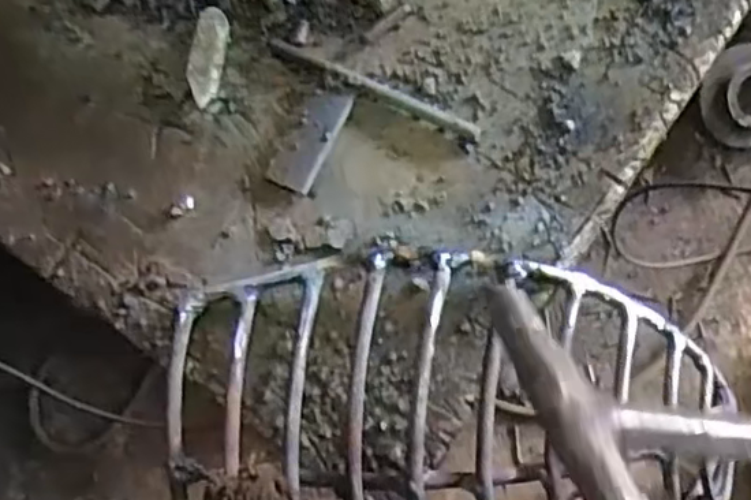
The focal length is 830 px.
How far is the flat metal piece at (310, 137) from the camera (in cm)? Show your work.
Edges: (336, 92), (284, 188)
Actual size: about 3.9 cm
Size in pixels = sqrt((336 - 284)^2 + (188 - 92)^2) = 109 px
Depth = focal length * actual size / size in pixels = 830 * 3.9 / 109 = 29.7 cm
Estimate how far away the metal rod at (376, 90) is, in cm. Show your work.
Edges: (270, 41), (480, 135)
Actual size: about 8.4 cm
Size in pixels = sqrt((480 - 270)^2 + (135 - 41)^2) = 230 px
Depth = focal length * actual size / size in pixels = 830 * 8.4 / 230 = 30.3 cm
